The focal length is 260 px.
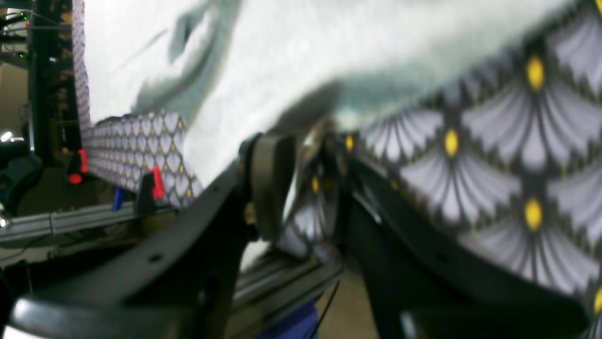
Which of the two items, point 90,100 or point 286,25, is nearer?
point 286,25

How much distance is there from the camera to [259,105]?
16.2 cm

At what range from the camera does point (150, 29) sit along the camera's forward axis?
28.2cm

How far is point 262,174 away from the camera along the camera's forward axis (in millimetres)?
91

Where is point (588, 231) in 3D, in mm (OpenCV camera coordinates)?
(82, 17, 72)

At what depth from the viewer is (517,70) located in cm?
8.0

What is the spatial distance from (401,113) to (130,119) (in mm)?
387

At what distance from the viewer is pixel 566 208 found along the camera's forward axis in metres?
0.075

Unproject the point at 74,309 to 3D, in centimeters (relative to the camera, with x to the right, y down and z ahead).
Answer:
(-3.6, 2.2, 4.0)

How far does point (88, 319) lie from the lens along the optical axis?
3.9cm

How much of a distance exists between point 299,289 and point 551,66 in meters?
0.320

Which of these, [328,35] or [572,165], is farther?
[328,35]

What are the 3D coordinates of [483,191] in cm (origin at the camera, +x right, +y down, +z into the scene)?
(6.2, 0.8, 8.8)

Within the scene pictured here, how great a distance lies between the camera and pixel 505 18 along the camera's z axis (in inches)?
3.12

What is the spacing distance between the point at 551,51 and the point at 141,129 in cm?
38.9

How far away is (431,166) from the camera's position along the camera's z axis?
0.324ft

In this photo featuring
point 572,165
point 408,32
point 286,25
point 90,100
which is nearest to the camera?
point 572,165

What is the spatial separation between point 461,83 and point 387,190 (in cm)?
4.8

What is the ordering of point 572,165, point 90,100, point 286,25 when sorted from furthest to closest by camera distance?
point 90,100
point 286,25
point 572,165

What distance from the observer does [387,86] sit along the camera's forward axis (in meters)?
0.108

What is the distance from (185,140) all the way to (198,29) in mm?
93

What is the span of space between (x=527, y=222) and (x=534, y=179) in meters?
0.014
